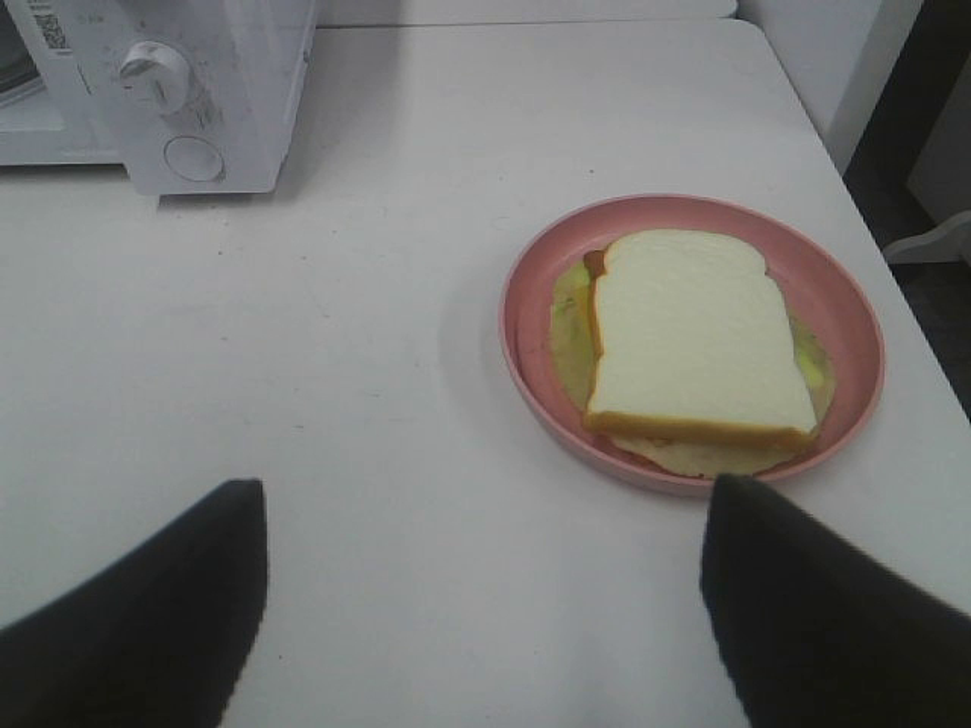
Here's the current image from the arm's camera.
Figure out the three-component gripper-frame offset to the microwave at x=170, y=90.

6.8 inches to the left, 1.8 inches up and 14.1 inches forward

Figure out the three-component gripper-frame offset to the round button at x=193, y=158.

7.1 inches to the left, 0.1 inches up and 15.9 inches forward

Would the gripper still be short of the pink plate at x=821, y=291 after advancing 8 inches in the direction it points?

yes

